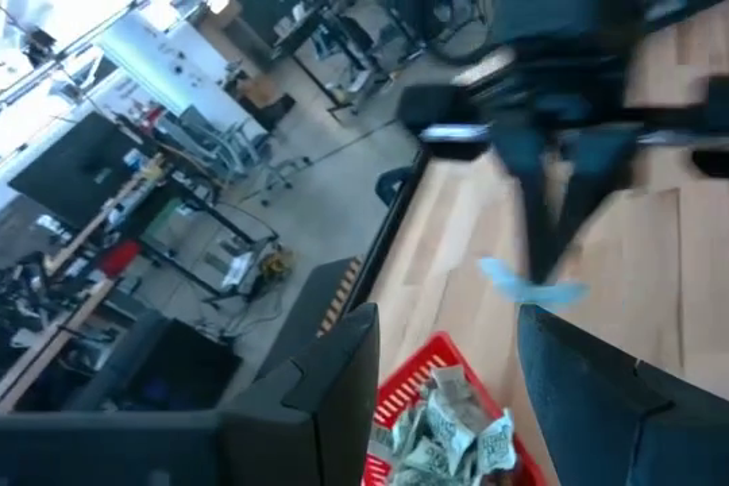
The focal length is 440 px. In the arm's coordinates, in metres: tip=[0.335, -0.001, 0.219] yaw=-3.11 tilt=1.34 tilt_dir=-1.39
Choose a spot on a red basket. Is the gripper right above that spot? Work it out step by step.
Red basket: pixel (438, 355)
Where the gripper would land: below the image
Error right in the image ≈ -0.101 m
Error up in the image ≈ 0.162 m
Image right, in the arm's axes = (cos(yaw), sin(yaw)) = (cos(-3.11), sin(-3.11)) = (-1.000, -0.032)
Image up, in the arm's axes = (-sin(yaw), cos(yaw)) = (0.032, -1.000)
Move = error right * image right + error up * image up = -0.101 * (-1.000, -0.032) + 0.162 * (0.032, -1.000) = (0.106, -0.159) m
Target = tip + move = (0.335, -0.001) + (0.106, -0.159) = (0.441, -0.160) m
Distance to move = sqrt(0.106^2 + (-0.159)^2) = 0.191 m
Lined up (within 0.02 m)? 0.191 >= 0.02, so no
